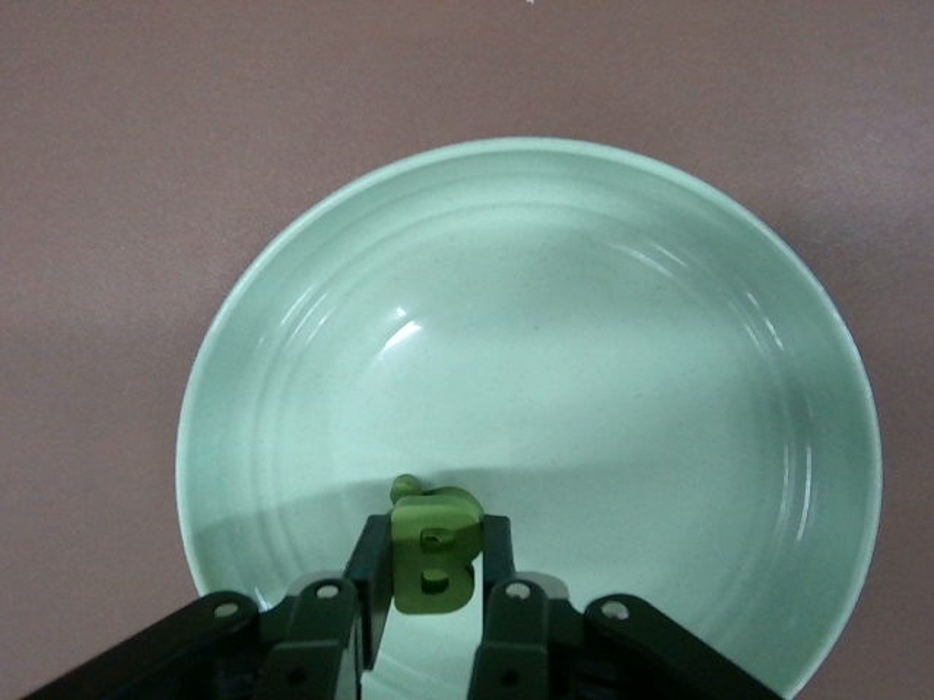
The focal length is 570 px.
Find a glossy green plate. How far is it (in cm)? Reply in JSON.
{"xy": [549, 327], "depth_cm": 17.6}
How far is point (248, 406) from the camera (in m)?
0.173
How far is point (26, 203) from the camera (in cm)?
18.0
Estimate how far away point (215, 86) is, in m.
0.173
